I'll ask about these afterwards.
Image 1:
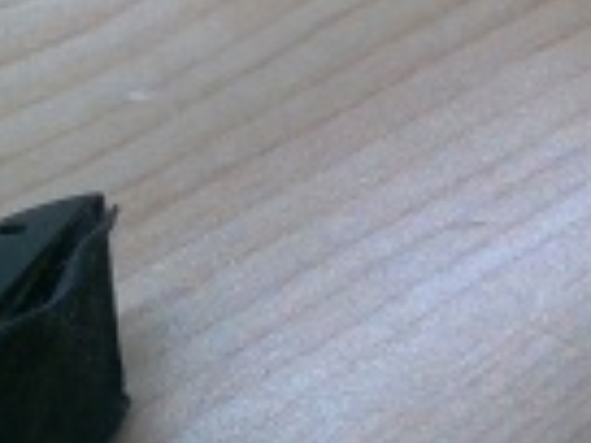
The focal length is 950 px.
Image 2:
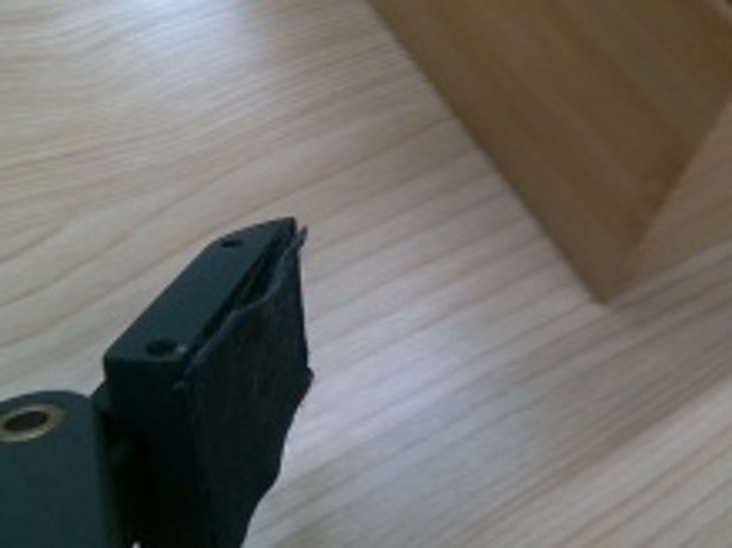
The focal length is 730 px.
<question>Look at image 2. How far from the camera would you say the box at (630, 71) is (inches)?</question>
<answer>4.5 inches.</answer>
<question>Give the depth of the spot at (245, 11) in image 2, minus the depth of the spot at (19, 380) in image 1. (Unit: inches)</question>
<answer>4.8 inches.</answer>
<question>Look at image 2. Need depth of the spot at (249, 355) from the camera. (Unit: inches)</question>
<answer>3.3 inches.</answer>
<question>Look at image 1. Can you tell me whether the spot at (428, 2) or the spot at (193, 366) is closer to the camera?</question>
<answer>The spot at (193, 366).</answer>
